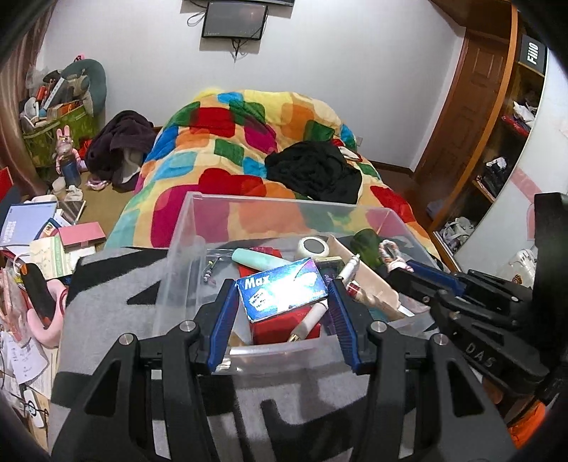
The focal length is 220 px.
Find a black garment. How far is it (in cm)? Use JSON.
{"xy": [314, 169], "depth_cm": 64.9}
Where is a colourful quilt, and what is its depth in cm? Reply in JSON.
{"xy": [213, 146], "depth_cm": 58.8}
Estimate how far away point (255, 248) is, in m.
0.258
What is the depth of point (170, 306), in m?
0.119
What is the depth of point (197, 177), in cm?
45.0
